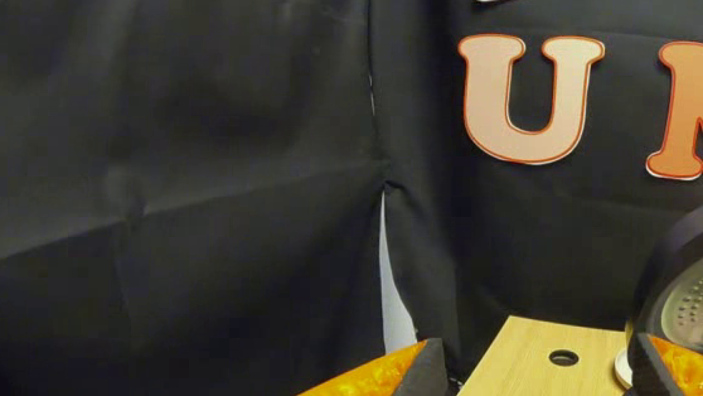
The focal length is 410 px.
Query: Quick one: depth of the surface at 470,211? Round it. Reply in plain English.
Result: Looks like 98 centimeters.
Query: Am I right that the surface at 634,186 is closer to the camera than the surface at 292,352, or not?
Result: yep
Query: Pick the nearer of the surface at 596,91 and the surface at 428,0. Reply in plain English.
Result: I'd say the surface at 596,91.
